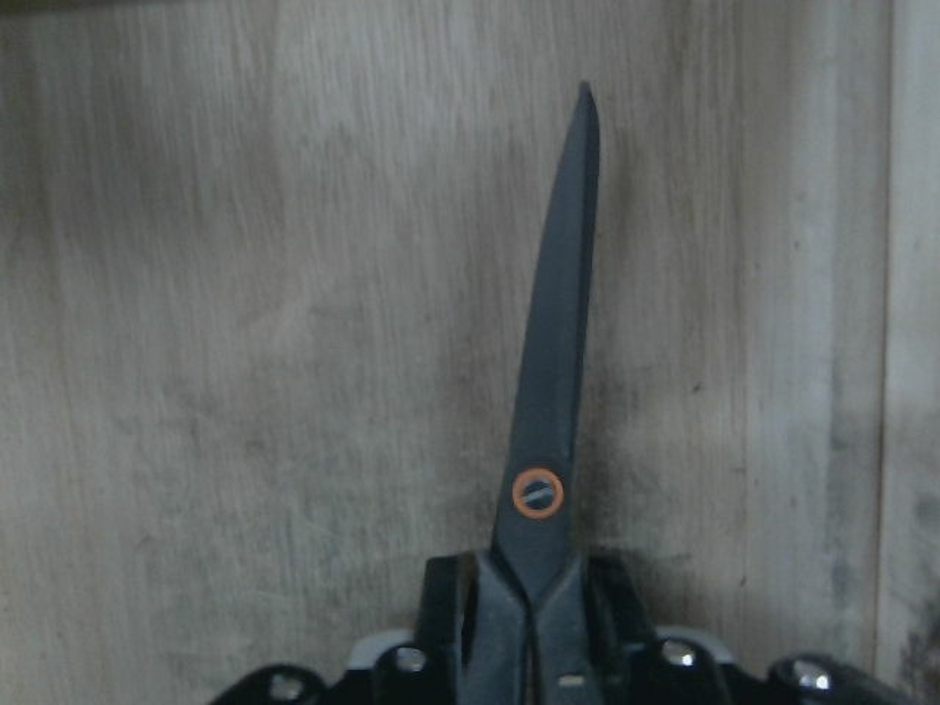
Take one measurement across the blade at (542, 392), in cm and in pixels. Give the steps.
Physical size ≈ 8.9 cm
Edges: (527, 595), (560, 160)
Size in the image = √((560 - 527)² + (595 - 160)²) = 436 px
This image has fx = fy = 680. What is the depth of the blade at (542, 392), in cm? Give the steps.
Depth = focal length · physical size / size in the image = 680 · 8.9 / 436 = 13.9 cm
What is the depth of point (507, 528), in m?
0.141
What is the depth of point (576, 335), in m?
0.136
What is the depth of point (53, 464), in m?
0.157
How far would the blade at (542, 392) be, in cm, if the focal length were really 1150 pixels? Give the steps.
Depth = focal length · physical size / size in the image = 1150 · 8.9 / 436 = 23.5 cm
